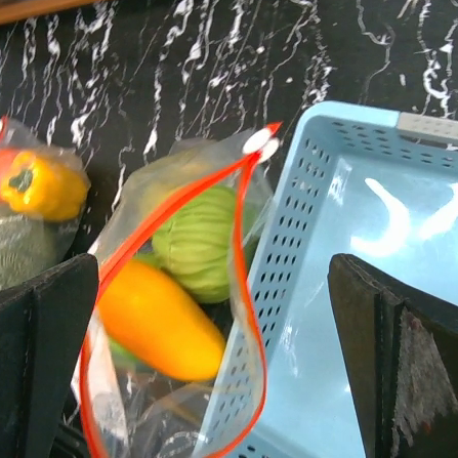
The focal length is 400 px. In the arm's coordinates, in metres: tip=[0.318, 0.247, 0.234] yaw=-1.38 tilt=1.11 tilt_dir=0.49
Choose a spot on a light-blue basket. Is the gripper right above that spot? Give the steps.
Light-blue basket: pixel (450, 204)
Where the gripper would land: (352, 268)
Error right in the image: about 0.076 m
Error up in the image: about 0.047 m
Image right, in the arm's axes = (cos(yaw), sin(yaw)) = (cos(-1.38), sin(-1.38)) = (0.190, -0.982)
Image up, in the arm's axes = (-sin(yaw), cos(yaw)) = (0.982, 0.190)
Move = error right * image right + error up * image up = 0.076 * (0.190, -0.982) + 0.047 * (0.982, 0.190) = (0.061, -0.066) m
Goal = tip + move = (0.318, 0.247) + (0.061, -0.066) = (0.379, 0.181) m
Distance to move = sqrt(0.061^2 + (-0.066)^2) = 0.090 m
Lined up (within 0.02 m)? 0.090 >= 0.02, so no
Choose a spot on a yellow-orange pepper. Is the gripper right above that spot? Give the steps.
Yellow-orange pepper: pixel (42, 189)
Where the gripper would land: (352, 268)
Error right in the image: about -0.303 m
Error up in the image: about 0.085 m
Image right, in the arm's axes = (cos(yaw), sin(yaw)) = (cos(-1.38), sin(-1.38)) = (0.190, -0.982)
Image up, in the arm's axes = (-sin(yaw), cos(yaw)) = (0.982, 0.190)
Move = error right * image right + error up * image up = -0.303 * (0.190, -0.982) + 0.085 * (0.982, 0.190) = (0.026, 0.314) m
Goal = tip + move = (0.318, 0.247) + (0.026, 0.314) = (0.344, 0.561) m
Distance to move = sqrt(0.026^2 + 0.314^2) = 0.315 m
Lined up (within 0.02 m)? 0.315 >= 0.02, so no
